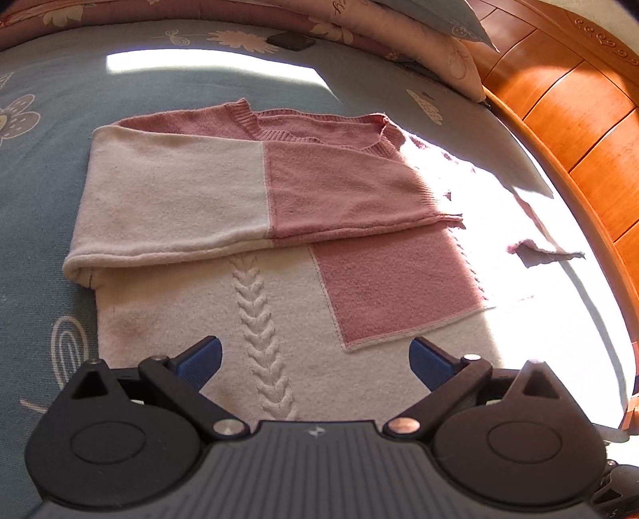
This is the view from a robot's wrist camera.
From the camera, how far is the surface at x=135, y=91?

approximately 26.0 cm

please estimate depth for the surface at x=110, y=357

approximately 12.8 cm

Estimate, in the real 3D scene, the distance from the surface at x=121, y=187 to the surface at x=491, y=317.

approximately 33.8 cm

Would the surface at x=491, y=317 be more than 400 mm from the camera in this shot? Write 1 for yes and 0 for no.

0

